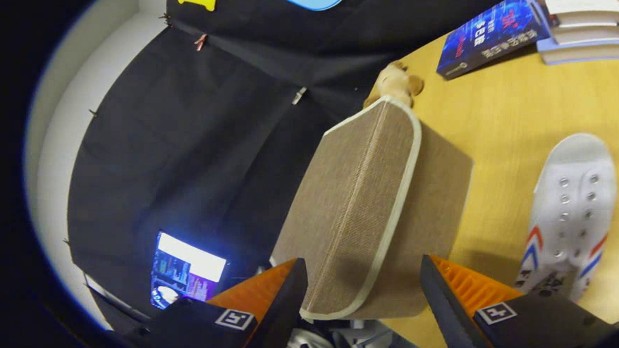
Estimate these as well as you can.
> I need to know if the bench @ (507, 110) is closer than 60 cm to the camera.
yes
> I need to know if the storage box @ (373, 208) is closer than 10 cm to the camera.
no
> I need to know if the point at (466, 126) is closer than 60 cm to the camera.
yes
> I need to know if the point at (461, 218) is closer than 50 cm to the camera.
yes
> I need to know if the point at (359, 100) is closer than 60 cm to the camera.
no
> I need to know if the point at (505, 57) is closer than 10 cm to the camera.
no
